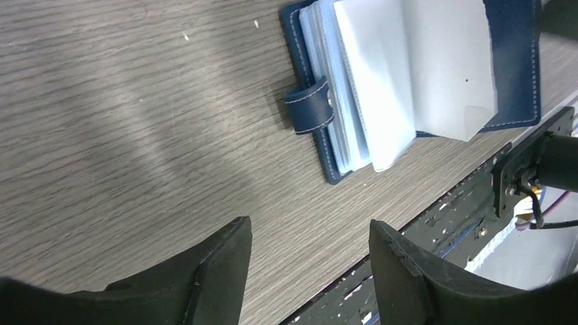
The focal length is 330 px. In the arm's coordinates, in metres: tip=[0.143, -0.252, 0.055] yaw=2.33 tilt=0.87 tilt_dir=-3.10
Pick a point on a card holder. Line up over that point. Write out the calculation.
Card holder: pixel (523, 47)
Spot straight below the gripper: (259, 201)
Offset right in the image ≈ 0.136 m
Offset up in the image ≈ 0.086 m
Image right, in the arm's axes = (cos(yaw), sin(yaw)) = (cos(2.33), sin(2.33)) = (-0.688, 0.725)
Image up, in the arm's axes = (-sin(yaw), cos(yaw)) = (-0.725, -0.688)
Move = offset right × image right + offset up × image up = 0.136 × (-0.688, 0.725) + 0.086 × (-0.725, -0.688) = (-0.156, 0.039) m
New position = tip + move = (0.143, -0.252) + (-0.156, 0.039) = (-0.013, -0.213) m
Distance to move = √((-0.156)² + 0.039²) = 0.161 m
Lined up already (within 0.02 m)? 0.161 ≥ 0.02, so no
